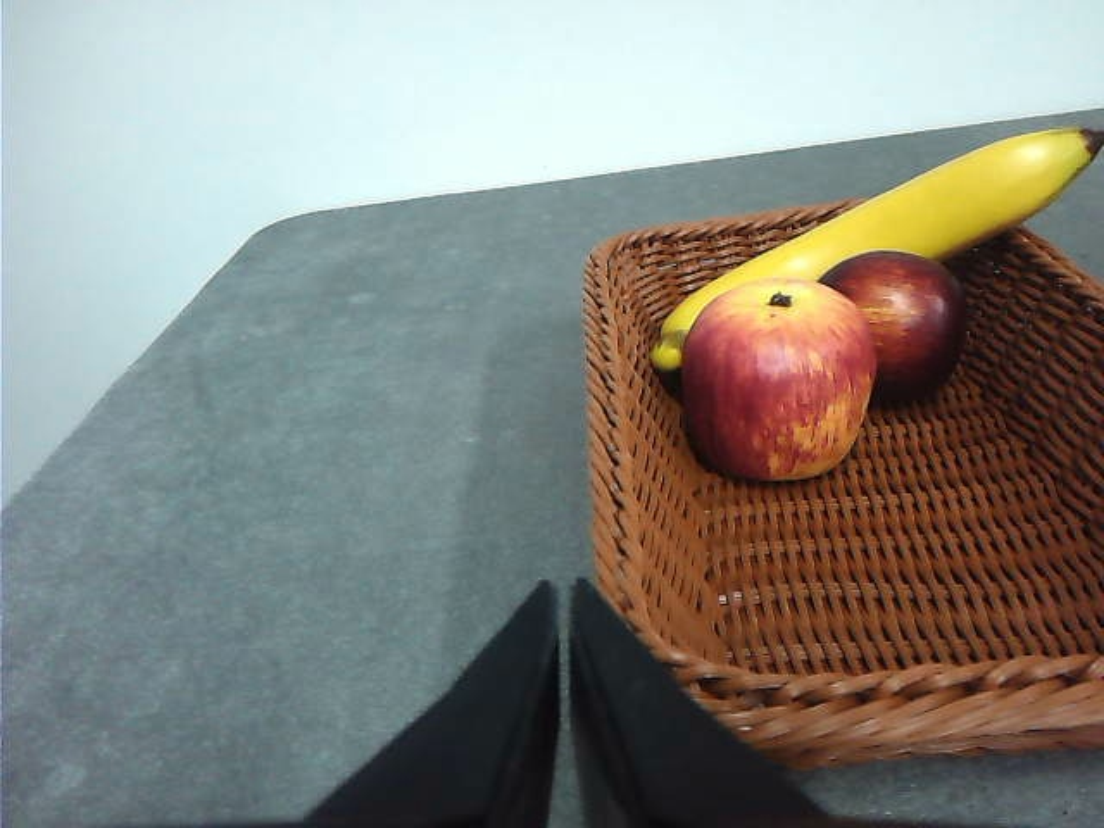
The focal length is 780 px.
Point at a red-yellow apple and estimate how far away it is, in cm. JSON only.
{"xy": [780, 363], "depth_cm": 26.6}
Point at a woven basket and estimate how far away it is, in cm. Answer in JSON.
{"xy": [903, 602], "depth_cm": 24.9}
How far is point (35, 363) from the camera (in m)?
0.767
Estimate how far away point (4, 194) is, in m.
0.683
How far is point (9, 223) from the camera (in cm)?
69.8
